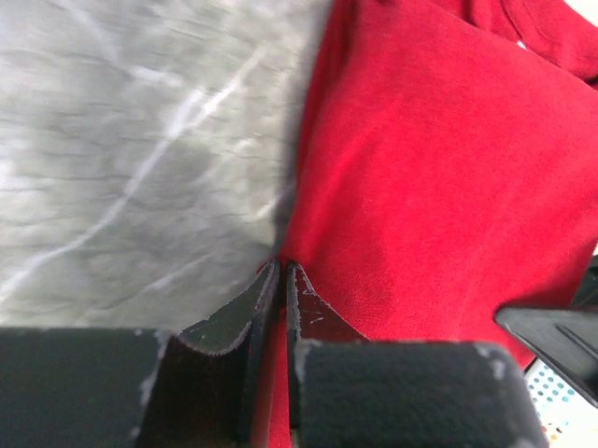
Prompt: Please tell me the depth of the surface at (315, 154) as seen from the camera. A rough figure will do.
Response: 0.14 m

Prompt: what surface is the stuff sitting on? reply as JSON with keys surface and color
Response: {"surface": "marble-patterned surface", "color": "grey with white veins"}

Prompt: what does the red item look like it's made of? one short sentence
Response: It looks like soft woven or knit fabric.

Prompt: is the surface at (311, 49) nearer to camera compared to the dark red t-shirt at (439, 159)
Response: yes

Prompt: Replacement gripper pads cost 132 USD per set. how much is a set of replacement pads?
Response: 132 USD

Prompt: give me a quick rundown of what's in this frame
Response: A red item with folds and a stitched seam takes up much of the right side, with black gripper jaws along the bottom edge. Another dark, ridged part pokes in from the right, and a bit of something white with small dots shows in the lower right corner.

